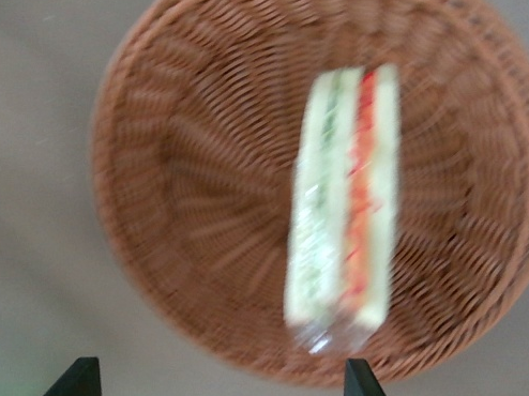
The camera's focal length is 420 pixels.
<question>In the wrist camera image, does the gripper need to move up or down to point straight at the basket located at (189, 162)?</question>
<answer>up</answer>
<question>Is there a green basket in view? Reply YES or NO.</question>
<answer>NO</answer>
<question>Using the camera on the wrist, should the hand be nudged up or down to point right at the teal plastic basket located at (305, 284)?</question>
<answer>no teal plastic basket visible</answer>
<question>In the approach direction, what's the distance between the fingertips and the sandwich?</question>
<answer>about 6.1 centimetres</answer>
